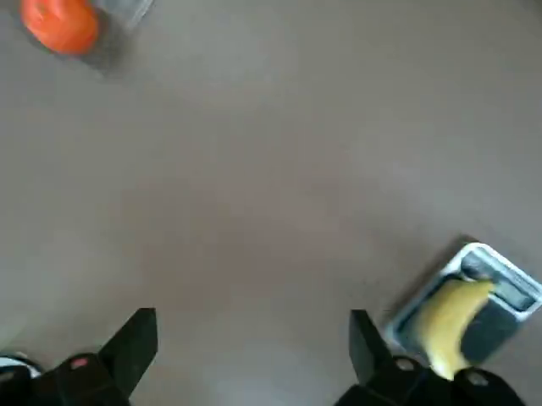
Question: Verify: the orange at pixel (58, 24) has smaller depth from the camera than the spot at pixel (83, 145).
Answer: Yes

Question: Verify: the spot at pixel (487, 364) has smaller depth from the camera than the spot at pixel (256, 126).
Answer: No

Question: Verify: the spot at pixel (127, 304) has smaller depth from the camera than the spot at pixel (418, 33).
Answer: No

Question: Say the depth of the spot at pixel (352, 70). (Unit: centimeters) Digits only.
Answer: 44.1

